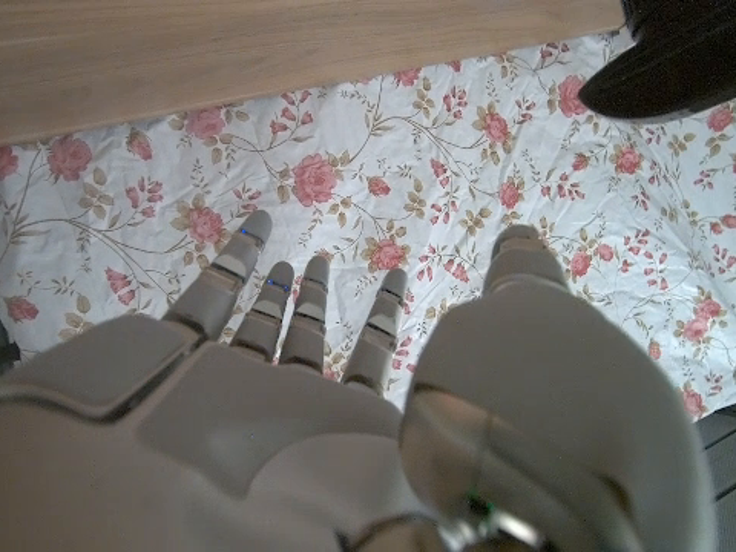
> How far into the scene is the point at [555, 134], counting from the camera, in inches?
29.4
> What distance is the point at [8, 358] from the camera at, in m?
0.432
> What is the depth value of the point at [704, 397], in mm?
838
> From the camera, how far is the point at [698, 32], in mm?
136
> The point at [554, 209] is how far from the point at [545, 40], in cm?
31.0
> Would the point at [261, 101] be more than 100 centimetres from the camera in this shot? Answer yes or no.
No.
